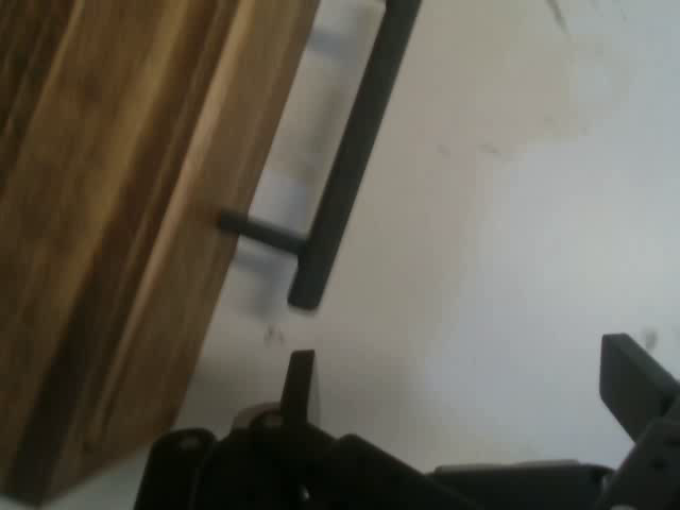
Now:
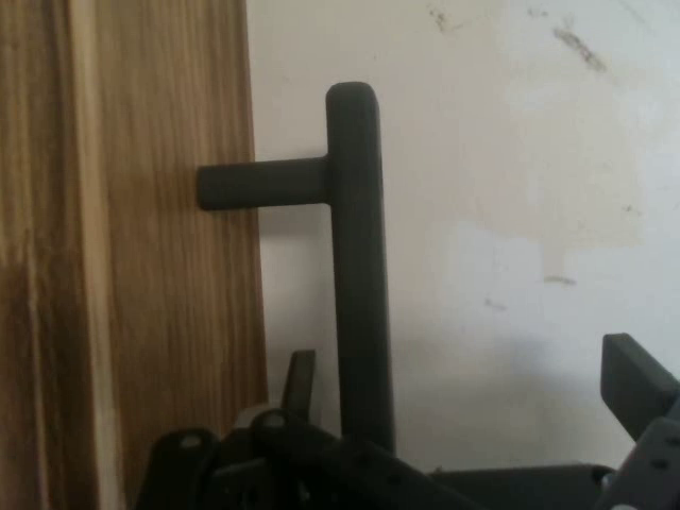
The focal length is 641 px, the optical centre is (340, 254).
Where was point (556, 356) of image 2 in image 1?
[471, 198]
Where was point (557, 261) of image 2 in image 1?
[494, 139]
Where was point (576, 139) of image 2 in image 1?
[534, 68]
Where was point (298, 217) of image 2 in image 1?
[339, 46]
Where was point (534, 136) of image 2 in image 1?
[511, 56]
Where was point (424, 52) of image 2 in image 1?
out of view
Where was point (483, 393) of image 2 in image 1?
[416, 206]
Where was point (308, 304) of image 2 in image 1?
[323, 106]
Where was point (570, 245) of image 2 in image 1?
[506, 132]
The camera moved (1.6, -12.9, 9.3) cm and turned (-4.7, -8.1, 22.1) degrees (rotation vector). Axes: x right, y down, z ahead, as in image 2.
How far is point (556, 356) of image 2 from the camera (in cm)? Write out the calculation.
In image 1: (471, 198)
Lens distortion: small
With the camera's turn undone = (471, 198) rotated by (4.7, 8.1, -22.1) degrees = (526, 77)
Disparity in y = 77 − 356 = -279 px
Pixels from centre = 77 − 254 = -177 px
Depth = (focal length × move down − pixels from centre × move ahead) ÷ disparity = (641 × (-12.9) − (-177) × 9.3) ÷ (-279) = (-8268.9 − (-1646.1)) ÷ (-279) = -6622.8 ÷ (-279) = 23.7 cm
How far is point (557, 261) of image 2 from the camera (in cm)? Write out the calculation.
In image 1: (494, 139)
Lens distortion: small
With the camera's turn undone = (494, 139) rotated by (4.7, 8.1, -22.1) degrees = (527, 8)
Disparity in y = 8 − 261 = -253 px
Pixels from centre = 8 − 254 = -246 px
Depth = (focal length × move down − pixels from centre × move ahead) ÷ disparity = (641 × (-12.9) − (-246) × 9.3) ÷ (-253) = (-8268.9 − (-2287.8)) ÷ (-253) = -5981.1 ÷ (-253) = 23.6 cm
